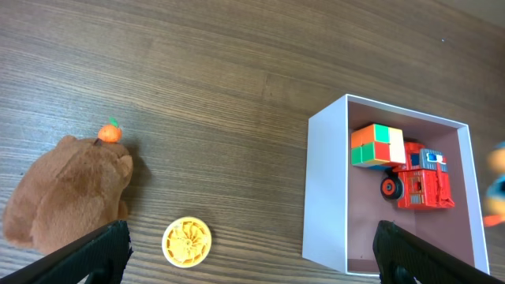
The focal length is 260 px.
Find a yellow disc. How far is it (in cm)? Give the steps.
Location: (186, 241)
Edges: (186, 217), (186, 267)
Apparent span = 267 - 217 = 50 px
Actual span ≈ 5.1 cm
Depth = focal length * actual span / apparent span = 260 * 5.1 / 50 = 26.5 cm
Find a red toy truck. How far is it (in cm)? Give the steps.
Location: (416, 184)
Edges: (417, 143), (417, 209)
Apparent span = 209 - 143 = 66 px
Actual span ≈ 9.3 cm
Depth = focal length * actual span / apparent span = 260 * 9.3 / 66 = 36.6 cm
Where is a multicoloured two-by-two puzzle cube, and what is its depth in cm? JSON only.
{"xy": [377, 147], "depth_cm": 33.5}
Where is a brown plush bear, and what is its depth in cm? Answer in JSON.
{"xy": [64, 203], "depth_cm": 19.9}
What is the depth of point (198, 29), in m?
0.364
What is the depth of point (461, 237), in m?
0.318
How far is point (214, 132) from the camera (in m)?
0.333
